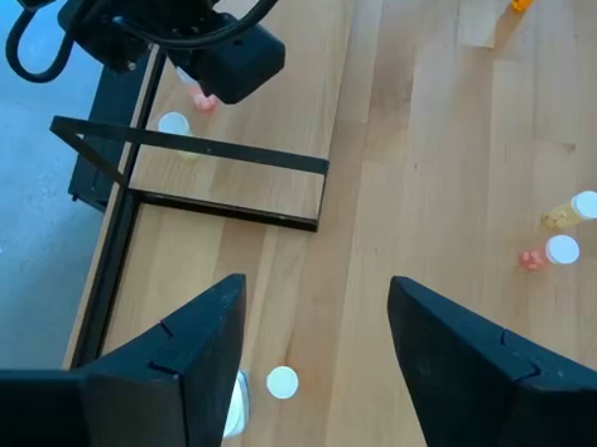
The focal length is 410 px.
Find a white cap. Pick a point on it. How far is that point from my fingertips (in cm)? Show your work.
Where the fingertips would meet: at (319, 294), depth: about 11.0 cm
White cap: at (561, 246), depth: about 38.0 cm
Forward = object depth - fingertip depth = 38.0 - 11.0 = 27.0 cm
Right of the fingertips: about 25.2 cm
Down from the fingertips: about 0.3 cm
Straight-line distance = sqrt(forward^2 + right^2 + down^2) = sqrt(27.0^2 + 25.2^2 + 0.3^2) = 36.9 cm
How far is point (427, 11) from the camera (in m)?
0.526
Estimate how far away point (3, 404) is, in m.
0.035
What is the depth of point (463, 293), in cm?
42.9
